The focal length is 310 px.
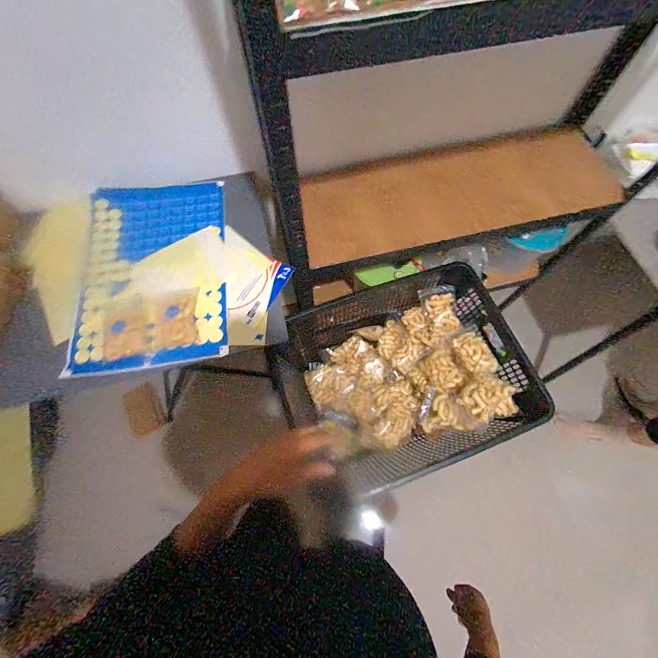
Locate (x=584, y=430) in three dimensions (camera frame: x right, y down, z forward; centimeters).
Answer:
(122.5, 48.8, 149.7)

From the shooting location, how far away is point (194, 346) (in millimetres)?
634

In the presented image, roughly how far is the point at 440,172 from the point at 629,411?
4.232ft

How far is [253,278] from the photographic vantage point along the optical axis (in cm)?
69.7

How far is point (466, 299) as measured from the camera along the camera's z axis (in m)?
0.84

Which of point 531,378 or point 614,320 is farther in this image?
point 614,320

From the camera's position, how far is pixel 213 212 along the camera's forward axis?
78.6cm

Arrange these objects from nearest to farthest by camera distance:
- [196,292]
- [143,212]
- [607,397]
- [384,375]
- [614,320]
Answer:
[196,292], [143,212], [384,375], [614,320], [607,397]

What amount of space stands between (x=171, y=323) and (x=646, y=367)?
1.73 m

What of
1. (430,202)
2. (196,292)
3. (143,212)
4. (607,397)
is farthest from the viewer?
(607,397)

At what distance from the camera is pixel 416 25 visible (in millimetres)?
364

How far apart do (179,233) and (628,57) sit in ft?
3.83

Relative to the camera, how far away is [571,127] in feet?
3.00

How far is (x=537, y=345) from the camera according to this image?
154.5cm

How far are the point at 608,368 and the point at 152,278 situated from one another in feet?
6.08

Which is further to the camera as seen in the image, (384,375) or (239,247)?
(384,375)

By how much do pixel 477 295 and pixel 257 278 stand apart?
0.56 metres

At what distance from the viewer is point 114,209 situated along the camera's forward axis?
77.1cm

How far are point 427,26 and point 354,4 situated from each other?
0.315 ft

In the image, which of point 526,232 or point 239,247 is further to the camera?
point 526,232

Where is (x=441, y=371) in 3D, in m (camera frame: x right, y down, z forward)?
(0.290, 0.110, 0.805)

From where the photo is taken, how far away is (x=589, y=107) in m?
0.86

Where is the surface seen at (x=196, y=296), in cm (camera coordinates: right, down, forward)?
(-28.8, -6.9, 67.7)
